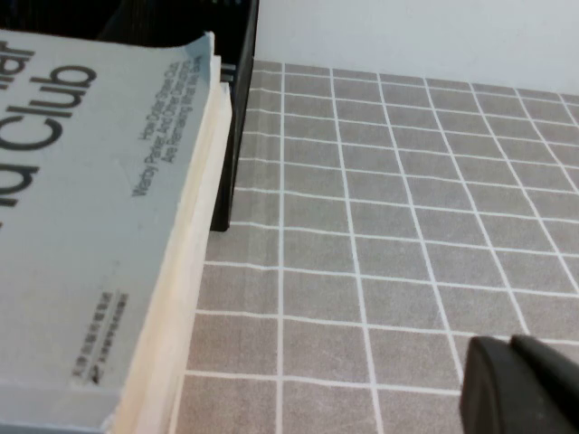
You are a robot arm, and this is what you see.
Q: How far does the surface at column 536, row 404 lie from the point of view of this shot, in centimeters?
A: Its depth is about 8.8 centimeters.
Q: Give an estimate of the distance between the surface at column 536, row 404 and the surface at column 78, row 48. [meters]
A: Close to 0.230 meters.
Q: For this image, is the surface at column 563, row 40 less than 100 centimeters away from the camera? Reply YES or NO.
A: YES.
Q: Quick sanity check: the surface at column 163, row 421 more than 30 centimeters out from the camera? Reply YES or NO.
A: NO.
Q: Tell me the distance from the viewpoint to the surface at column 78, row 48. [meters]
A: Maybe 0.243 meters.
